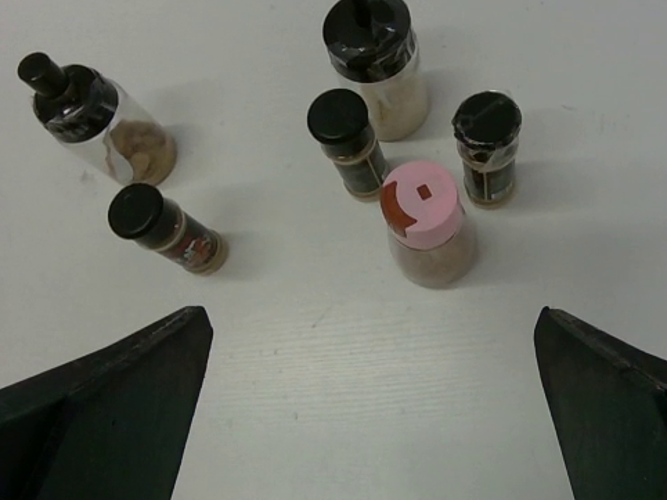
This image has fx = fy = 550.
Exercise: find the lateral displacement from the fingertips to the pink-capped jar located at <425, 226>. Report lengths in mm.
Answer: 32 millimetres to the right, roughly.
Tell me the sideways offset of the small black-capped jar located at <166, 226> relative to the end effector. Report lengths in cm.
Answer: Something like 13.9 centimetres to the left.
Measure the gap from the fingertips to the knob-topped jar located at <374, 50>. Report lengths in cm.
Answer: roughly 25.5 centimetres
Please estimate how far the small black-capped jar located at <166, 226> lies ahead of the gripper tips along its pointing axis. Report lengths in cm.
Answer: Around 16.9 centimetres forward.
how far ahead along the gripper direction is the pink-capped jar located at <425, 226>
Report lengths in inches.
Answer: About 5.2 inches along the axis.
